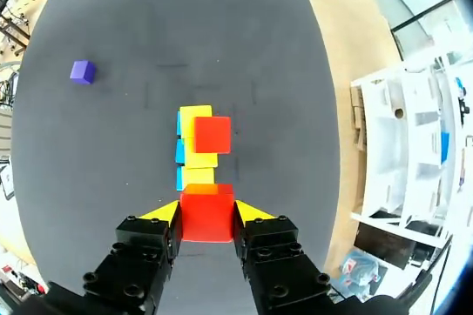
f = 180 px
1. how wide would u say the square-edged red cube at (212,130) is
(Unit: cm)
2.9 centimeters
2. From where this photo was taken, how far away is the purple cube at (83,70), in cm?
21.2 centimeters
